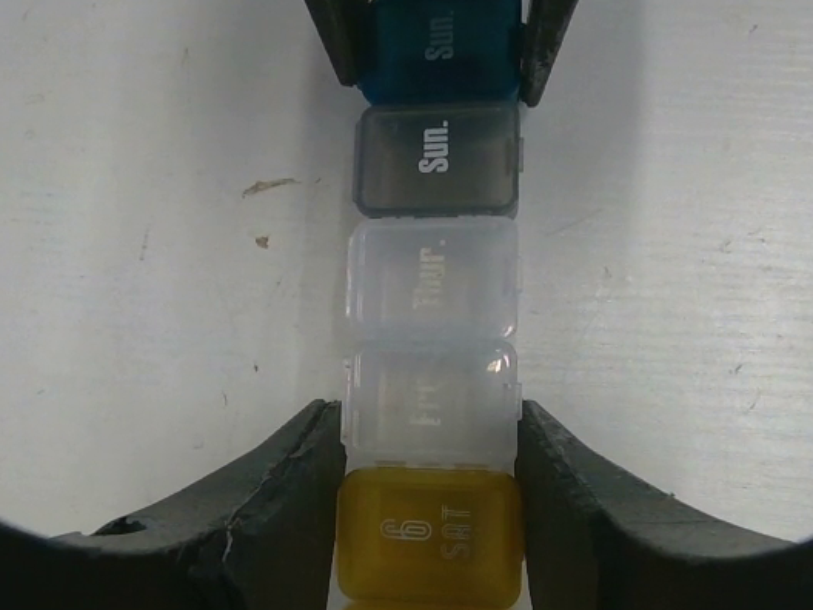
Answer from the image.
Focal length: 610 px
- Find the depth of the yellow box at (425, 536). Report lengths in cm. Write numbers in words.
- Thirteen centimetres.
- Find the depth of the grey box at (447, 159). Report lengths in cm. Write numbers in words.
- Fourteen centimetres.
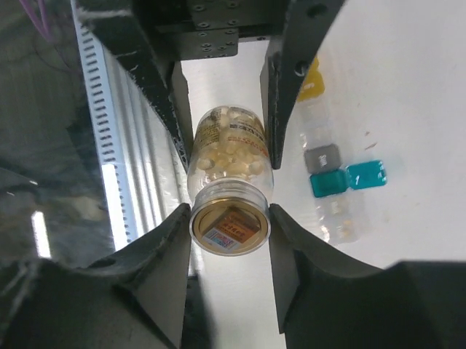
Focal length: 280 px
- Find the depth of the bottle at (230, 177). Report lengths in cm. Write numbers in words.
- Fourteen centimetres.
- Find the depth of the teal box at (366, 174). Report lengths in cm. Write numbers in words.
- Thirty-one centimetres.
